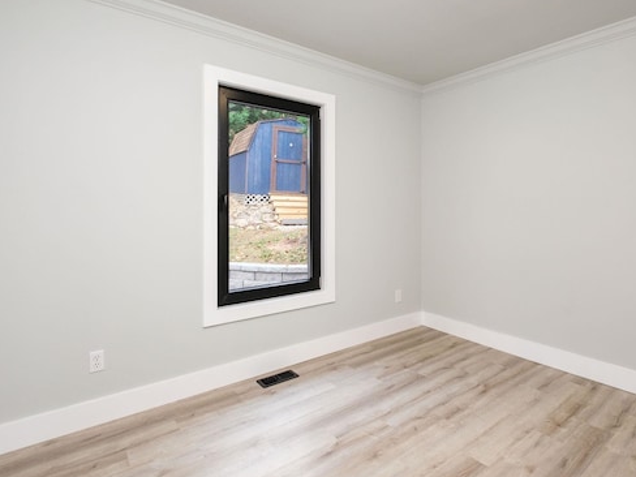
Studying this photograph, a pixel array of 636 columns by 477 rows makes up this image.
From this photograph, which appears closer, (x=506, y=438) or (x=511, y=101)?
(x=506, y=438)

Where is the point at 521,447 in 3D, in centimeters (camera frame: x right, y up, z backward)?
(107, -109, -191)

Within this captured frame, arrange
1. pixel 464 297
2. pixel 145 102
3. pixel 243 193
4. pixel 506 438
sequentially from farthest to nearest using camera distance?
1. pixel 464 297
2. pixel 243 193
3. pixel 145 102
4. pixel 506 438

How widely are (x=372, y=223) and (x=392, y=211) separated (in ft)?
1.00

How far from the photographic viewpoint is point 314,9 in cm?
238

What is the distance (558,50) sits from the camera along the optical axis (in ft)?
8.76

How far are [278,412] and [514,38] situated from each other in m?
3.07

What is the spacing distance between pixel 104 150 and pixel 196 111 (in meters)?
0.61

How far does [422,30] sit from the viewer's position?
258 centimetres

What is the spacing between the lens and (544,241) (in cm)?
289

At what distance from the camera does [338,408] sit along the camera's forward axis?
237 cm

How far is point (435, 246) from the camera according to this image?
3788mm

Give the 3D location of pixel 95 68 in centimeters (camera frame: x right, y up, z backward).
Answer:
(-126, 98, -225)

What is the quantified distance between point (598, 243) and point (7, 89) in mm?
3741

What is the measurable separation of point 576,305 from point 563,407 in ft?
2.68

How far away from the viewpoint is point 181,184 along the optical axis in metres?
2.55

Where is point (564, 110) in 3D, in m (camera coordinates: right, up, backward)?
(1.92, 1.00, -2.71)

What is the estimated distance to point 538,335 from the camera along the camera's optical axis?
295cm

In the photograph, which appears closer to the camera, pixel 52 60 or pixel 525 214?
pixel 52 60

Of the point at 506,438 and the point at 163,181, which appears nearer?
the point at 506,438

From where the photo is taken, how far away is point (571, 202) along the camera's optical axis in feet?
8.87

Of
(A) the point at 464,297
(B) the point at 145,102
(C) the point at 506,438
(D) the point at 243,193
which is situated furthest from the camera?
(A) the point at 464,297

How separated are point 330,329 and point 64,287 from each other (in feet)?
6.32
